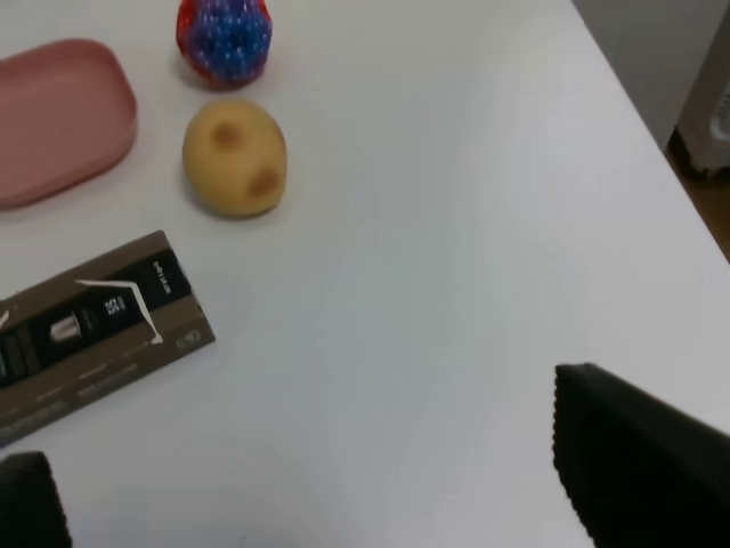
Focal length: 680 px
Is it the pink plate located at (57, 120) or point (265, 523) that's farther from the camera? The pink plate located at (57, 120).
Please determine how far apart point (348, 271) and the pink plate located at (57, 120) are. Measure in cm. Approx. 22.9 cm.
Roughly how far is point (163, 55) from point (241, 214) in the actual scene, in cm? Approx. 17.3 cm.
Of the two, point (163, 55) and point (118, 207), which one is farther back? Point (163, 55).
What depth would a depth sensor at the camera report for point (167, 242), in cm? Approx. 35.7 cm.
